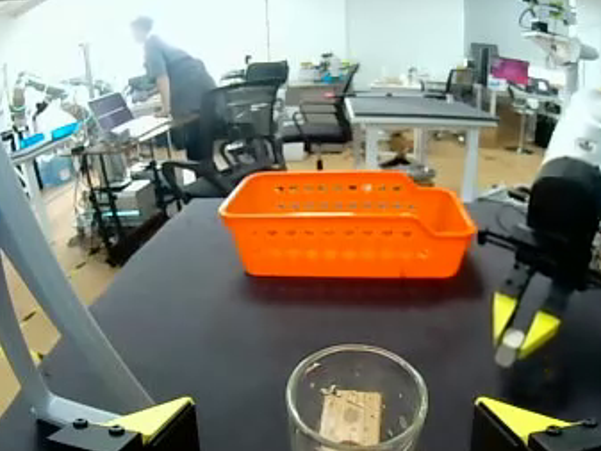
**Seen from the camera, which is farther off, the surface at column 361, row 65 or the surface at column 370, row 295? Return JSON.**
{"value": "surface at column 361, row 65"}

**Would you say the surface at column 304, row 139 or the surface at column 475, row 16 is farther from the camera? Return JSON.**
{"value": "surface at column 475, row 16"}

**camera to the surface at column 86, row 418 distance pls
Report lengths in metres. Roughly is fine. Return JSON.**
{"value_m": 0.26}

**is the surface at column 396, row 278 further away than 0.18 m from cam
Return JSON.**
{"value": true}

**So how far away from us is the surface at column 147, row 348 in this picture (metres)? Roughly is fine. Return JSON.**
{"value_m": 0.36}

